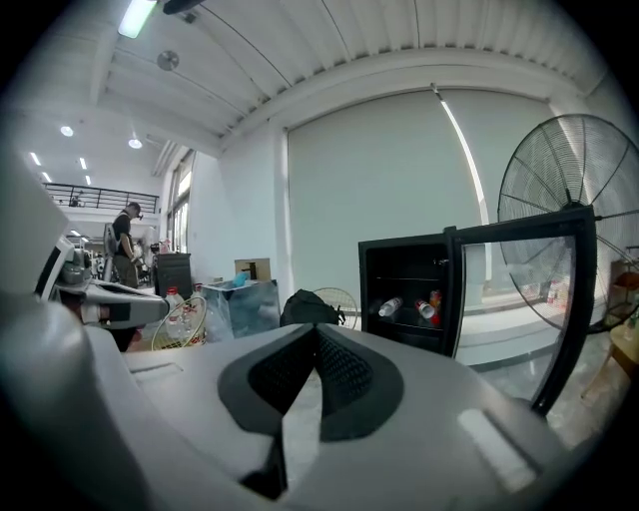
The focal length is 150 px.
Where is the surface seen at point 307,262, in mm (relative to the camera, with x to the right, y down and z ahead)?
(-79, 115, 1476)

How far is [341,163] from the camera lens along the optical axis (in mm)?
1288

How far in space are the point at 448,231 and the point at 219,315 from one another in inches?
54.29

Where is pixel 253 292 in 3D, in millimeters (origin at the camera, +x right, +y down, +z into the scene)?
(-484, 326, 1111)

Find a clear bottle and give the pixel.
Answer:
(389, 306)

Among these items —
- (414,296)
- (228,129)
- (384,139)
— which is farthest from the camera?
(228,129)

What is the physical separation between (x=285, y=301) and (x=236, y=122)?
243.7cm

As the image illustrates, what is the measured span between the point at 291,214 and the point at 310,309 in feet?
3.279

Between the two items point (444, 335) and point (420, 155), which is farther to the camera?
point (420, 155)

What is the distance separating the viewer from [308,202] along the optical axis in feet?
4.788

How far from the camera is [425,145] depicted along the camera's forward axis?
3.090 feet

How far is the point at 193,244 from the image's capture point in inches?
89.75

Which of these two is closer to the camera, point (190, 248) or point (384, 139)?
point (384, 139)

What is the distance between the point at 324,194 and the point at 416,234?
34.24 inches

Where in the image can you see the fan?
(569,201)

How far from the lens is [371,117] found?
112.9cm

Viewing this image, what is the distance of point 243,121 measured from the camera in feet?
5.055

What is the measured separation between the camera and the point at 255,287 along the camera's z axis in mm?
1133

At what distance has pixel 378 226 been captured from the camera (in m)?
1.164
